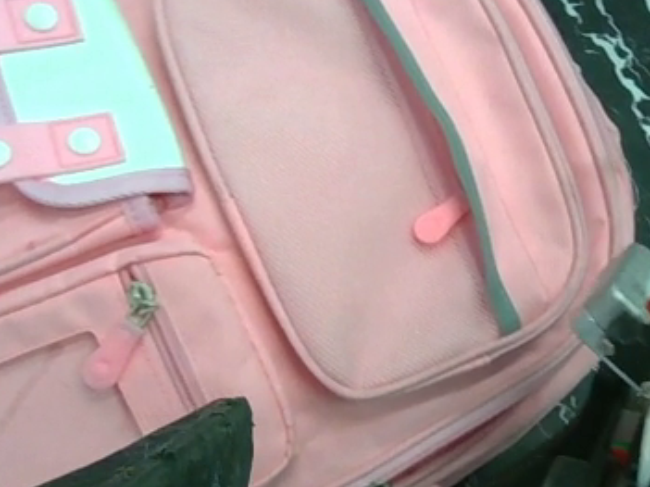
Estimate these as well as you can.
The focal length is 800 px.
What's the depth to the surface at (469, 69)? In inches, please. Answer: 14.9 in or so.
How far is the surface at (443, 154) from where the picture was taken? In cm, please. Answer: Approximately 36.9 cm.
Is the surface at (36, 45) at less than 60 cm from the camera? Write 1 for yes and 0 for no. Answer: 1
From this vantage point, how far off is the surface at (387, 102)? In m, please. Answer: Depth: 0.374 m.
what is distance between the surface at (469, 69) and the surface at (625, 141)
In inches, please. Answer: Straight line: 9.3 in.
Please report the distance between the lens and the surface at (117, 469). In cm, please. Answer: Around 11.0 cm.
